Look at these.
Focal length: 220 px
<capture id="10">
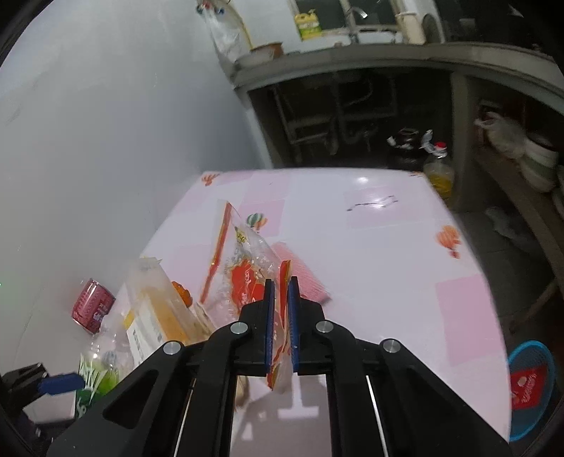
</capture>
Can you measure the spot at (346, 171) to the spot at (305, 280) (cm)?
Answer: 28 cm.
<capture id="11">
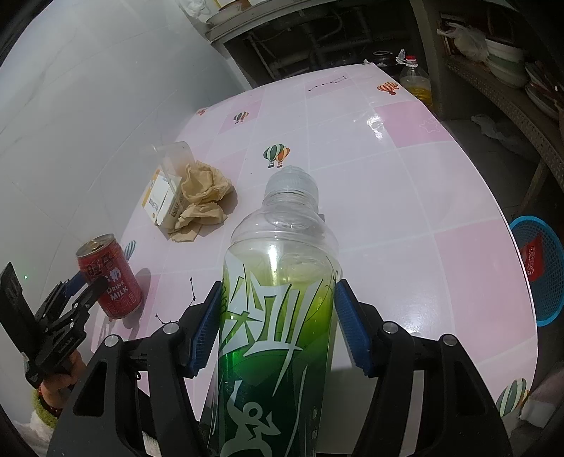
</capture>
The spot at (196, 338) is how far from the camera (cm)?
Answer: 7 cm.
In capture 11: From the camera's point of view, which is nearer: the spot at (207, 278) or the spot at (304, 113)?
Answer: The spot at (207, 278).
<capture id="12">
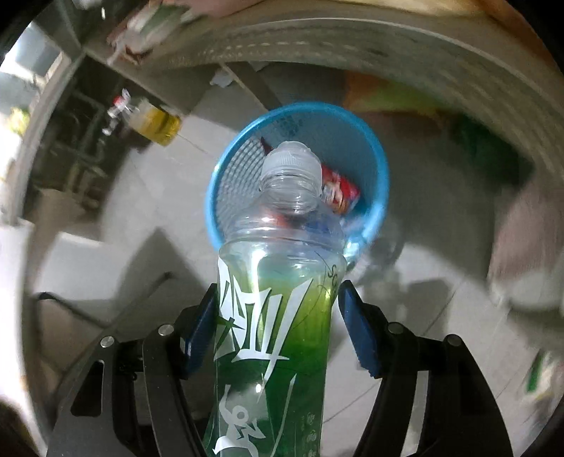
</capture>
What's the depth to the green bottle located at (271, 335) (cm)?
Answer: 8 cm.
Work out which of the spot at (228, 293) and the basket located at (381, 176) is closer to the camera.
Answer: The spot at (228, 293).
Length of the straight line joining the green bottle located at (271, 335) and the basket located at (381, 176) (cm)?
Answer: 20 cm.
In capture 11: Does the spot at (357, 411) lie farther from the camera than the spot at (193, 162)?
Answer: No.
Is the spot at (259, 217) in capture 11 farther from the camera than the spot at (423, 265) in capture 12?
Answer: No.
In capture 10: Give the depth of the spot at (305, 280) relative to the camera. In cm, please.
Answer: 22 cm.
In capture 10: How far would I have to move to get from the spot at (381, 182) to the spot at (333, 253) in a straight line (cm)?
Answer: 18 cm.
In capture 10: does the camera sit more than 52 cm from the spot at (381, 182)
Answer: No.
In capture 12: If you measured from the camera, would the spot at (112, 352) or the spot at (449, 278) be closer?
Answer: The spot at (112, 352).
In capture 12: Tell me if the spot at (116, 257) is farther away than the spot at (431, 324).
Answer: Yes.
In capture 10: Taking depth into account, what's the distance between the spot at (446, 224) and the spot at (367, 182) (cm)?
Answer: 17 cm.
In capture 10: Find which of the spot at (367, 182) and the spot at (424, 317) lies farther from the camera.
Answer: The spot at (367, 182).
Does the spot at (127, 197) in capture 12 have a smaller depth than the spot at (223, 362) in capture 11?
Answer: No.
